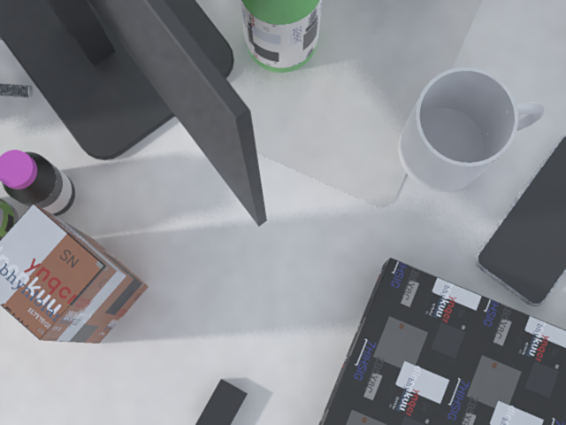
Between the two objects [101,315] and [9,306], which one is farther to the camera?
[101,315]

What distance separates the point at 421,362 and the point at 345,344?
0.275 ft

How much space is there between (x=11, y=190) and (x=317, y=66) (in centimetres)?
30.5

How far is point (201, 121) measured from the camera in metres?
0.532

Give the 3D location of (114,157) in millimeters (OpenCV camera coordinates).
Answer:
(-157, -52, 825)

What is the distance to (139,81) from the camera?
2.731 ft

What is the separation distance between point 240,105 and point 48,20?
52.4 cm

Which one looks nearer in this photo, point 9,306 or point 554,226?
point 9,306

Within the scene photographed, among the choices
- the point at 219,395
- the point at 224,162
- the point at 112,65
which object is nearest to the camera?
the point at 224,162

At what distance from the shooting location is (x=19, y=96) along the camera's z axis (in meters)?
0.832

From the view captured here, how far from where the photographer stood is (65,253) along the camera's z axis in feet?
2.033

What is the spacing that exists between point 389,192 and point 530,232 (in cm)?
13.3

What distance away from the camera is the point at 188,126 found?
65.0cm

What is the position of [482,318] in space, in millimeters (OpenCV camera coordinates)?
(170, 90, 752)

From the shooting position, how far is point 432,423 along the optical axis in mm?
738

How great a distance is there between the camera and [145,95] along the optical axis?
32.68 inches

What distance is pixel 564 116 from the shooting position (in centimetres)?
83.7

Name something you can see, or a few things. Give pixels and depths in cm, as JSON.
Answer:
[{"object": "bottle", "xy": [35, 181], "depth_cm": 72.8}]
